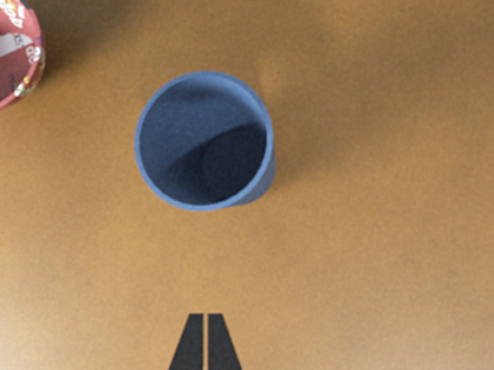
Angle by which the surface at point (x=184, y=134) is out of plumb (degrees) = 7
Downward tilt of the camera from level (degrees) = 78
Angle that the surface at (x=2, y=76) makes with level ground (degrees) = 0
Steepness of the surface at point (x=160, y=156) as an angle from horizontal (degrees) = 83
